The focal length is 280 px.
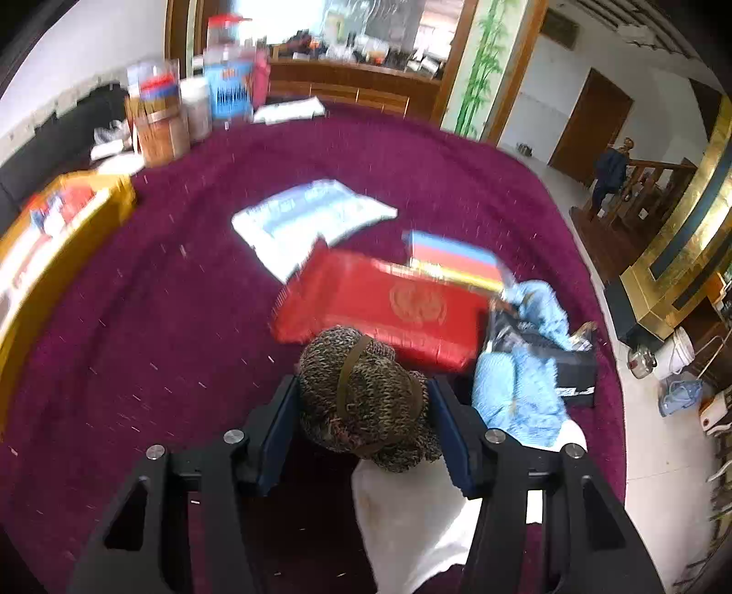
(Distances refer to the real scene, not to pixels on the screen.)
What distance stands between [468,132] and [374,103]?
458mm

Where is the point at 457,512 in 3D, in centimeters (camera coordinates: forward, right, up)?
(10.1, 4.4, -9.7)

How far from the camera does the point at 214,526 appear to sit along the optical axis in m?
0.040

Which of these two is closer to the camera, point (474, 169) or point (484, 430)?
point (484, 430)

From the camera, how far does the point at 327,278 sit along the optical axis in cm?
18.3

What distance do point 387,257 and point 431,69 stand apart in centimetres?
104.5

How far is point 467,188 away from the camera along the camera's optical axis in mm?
356

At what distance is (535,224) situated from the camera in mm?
330

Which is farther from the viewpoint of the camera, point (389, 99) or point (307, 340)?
point (389, 99)

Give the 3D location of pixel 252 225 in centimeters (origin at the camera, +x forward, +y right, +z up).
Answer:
(21.6, -9.4, 6.9)

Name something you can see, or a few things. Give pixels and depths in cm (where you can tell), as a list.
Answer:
- purple tablecloth (160, 320): 16.1 cm
- white cloth (407, 517): 9.8 cm
- red flat pack (384, 306): 17.3 cm
- yellow tray (60, 220)
- blue cloth (522, 393): 10.8 cm

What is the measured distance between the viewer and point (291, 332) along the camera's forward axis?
0.158 meters

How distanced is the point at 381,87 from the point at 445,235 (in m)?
0.970

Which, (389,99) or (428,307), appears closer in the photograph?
(428,307)

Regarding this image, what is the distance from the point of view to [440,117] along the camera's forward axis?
35.97 inches

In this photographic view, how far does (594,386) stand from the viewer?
6.23 inches

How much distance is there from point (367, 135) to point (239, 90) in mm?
248

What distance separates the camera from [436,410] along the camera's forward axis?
0.327 feet
